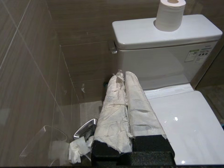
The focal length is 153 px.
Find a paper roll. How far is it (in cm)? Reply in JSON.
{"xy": [170, 15], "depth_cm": 53.4}
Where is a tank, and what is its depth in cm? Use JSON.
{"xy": [166, 56], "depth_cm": 62.2}
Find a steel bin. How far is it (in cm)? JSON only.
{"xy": [84, 128], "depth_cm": 83.3}
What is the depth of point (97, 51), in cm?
87.4
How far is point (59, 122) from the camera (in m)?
0.633
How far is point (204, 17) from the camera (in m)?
0.648
